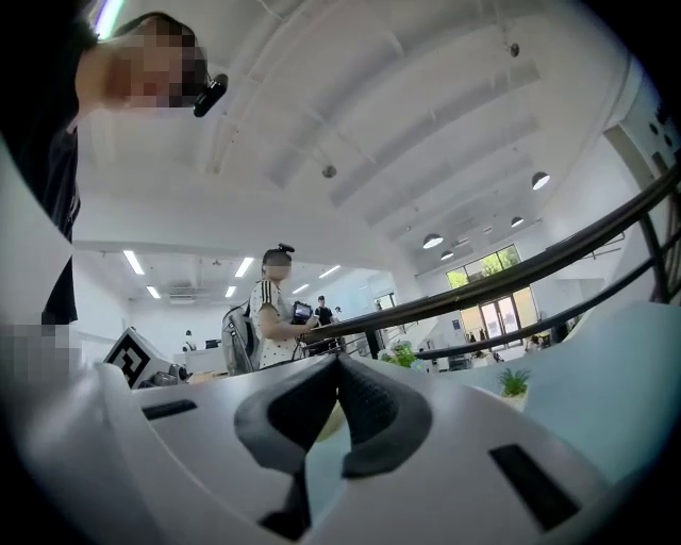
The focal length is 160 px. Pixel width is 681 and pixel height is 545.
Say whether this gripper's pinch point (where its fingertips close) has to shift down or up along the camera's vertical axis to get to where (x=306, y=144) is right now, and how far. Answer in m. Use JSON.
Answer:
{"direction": "up", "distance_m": 2.161}

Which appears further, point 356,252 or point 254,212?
point 356,252

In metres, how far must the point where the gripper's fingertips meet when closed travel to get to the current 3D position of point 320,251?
2.984

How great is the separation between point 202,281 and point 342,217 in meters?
5.091

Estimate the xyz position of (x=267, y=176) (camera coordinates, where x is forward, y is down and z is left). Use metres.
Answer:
(2.472, -1.811, 1.261)

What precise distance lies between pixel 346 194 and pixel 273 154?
5.974ft

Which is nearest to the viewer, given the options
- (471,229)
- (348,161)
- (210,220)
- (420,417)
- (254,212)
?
(420,417)

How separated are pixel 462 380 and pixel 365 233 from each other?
173.26 inches

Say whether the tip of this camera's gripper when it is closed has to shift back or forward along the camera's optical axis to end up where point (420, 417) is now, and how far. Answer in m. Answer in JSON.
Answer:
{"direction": "back", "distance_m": 0.057}

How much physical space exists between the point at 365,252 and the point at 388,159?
228.6 centimetres

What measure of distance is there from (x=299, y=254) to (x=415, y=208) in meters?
3.613

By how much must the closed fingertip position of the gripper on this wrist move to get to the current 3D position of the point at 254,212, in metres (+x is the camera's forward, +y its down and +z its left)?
(2.111, -1.049, 1.273)

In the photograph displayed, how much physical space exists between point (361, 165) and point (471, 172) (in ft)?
10.077

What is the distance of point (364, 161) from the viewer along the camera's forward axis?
277.4 centimetres

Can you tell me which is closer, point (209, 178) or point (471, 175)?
point (209, 178)

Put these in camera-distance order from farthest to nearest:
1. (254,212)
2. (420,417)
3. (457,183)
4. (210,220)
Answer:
(457,183) → (254,212) → (210,220) → (420,417)

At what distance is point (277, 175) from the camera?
2530 millimetres

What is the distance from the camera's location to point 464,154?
2649 mm

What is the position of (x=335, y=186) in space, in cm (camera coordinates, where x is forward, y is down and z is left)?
(325.4, -198.2, 4.7)

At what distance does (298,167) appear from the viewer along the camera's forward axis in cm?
238.8

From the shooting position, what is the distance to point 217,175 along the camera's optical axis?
1837 millimetres

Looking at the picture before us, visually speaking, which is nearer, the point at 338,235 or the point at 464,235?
the point at 338,235

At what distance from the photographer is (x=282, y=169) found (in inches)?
97.04

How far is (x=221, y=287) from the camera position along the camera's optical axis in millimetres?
5152

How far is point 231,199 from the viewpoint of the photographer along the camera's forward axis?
1971 mm

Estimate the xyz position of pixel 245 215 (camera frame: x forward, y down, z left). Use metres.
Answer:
(2.088, -0.903, 1.362)

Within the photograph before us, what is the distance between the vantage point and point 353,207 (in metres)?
3.902
